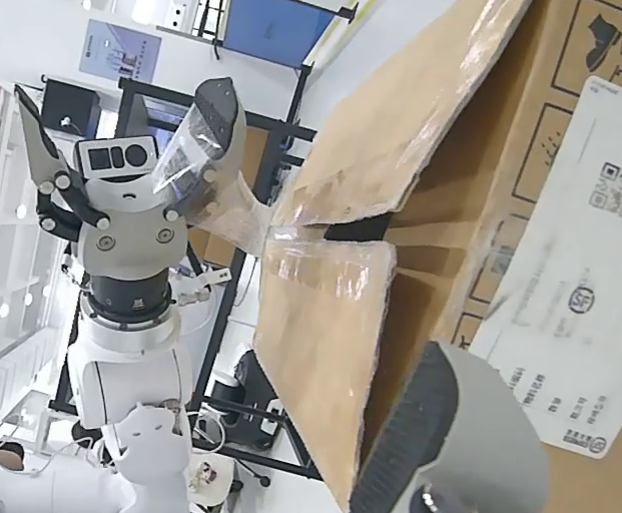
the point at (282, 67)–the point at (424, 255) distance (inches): 191
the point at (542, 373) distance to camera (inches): 8
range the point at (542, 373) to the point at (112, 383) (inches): 11
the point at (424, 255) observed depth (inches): 9
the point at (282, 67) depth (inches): 188
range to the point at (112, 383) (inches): 13
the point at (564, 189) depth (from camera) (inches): 8
